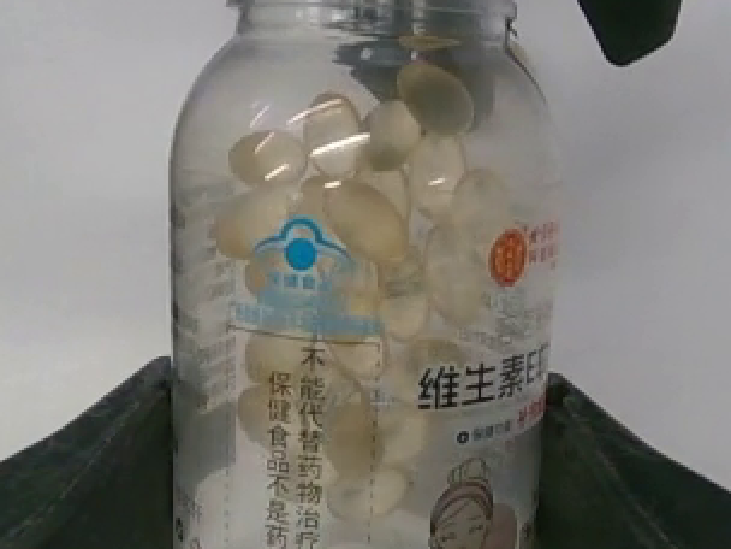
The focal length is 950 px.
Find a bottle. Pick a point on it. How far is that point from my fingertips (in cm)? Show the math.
Where the fingertips would meet: at (356, 390), depth ≈ 14.9 cm
Bottle: at (361, 179), depth ≈ 10.3 cm
Forward = object depth − fingertip depth = 10.3 − 14.9 = -4.6 cm
Right of the fingertips ≈ 0.1 cm
Down from the fingertips ≈ -2.8 cm
Total distance = √(forward² + right² + down²) = √((-4.6)² + 0.1² + (-2.8)²) = 5.4 cm
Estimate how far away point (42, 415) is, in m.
0.389
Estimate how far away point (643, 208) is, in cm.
41.7
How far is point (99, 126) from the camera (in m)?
0.433
